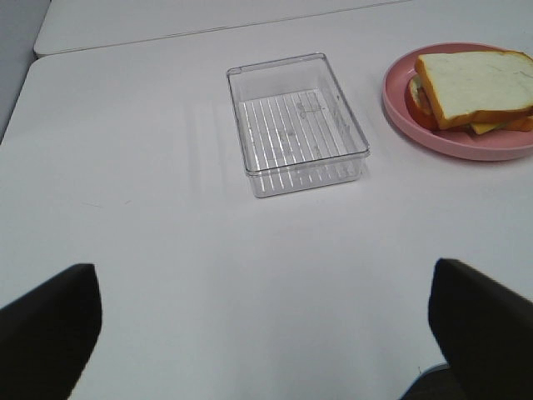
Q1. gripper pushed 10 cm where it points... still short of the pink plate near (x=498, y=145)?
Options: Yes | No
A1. Yes

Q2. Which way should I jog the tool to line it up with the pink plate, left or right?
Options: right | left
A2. right

